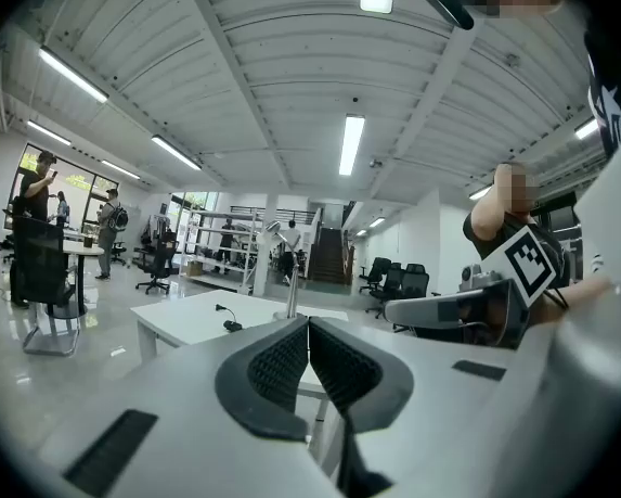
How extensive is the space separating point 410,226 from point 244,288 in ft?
13.733

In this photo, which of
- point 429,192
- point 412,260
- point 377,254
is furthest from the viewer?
point 377,254

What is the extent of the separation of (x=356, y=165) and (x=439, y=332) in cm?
317.7

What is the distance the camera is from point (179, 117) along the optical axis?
5.364 ft

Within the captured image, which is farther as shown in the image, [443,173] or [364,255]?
[364,255]

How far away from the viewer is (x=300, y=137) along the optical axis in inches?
86.62

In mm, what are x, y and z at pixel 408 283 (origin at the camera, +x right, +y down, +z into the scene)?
(1640, 597, 2519)

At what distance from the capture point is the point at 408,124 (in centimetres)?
158.1

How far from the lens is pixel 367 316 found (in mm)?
3075

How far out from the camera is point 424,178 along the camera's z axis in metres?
2.695

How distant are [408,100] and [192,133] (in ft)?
10.741

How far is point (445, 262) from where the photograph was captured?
260.3 cm

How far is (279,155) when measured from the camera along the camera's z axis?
267.4 centimetres

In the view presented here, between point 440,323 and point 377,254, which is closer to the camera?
point 440,323

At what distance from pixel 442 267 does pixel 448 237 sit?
599 millimetres

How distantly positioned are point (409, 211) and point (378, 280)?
2.066 m

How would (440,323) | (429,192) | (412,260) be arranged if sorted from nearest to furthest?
(440,323) → (429,192) → (412,260)

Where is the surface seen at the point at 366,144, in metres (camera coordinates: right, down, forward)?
(0.880, -1.590, 2.172)

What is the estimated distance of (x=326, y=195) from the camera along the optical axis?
3.776 m

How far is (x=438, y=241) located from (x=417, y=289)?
3.590ft

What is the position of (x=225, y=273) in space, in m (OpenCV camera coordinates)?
(-2.352, 0.718, 4.238)

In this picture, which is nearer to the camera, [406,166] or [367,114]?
[367,114]

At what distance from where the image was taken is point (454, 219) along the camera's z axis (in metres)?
2.635
